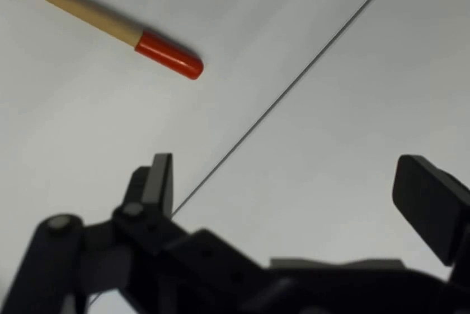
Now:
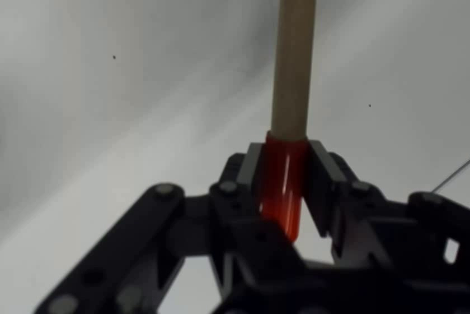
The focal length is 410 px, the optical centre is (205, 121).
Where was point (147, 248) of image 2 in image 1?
on the gripper
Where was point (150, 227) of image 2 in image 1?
on the gripper
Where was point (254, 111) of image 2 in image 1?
out of view
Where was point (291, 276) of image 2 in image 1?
on the gripper
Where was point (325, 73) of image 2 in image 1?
out of view
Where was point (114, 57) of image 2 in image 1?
out of view
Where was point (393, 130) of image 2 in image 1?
out of view
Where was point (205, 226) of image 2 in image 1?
on the gripper
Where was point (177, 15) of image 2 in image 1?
out of view
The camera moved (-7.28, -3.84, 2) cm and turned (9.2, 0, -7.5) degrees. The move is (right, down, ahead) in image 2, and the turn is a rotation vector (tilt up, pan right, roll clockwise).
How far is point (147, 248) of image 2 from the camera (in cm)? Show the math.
In image 1: it moves with the camera, so can't triangulate
Estimated depth ≈ 9.8 cm
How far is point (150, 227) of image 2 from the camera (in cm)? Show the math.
In image 1: it moves with the camera, so can't triangulate
Estimated depth ≈ 10.5 cm
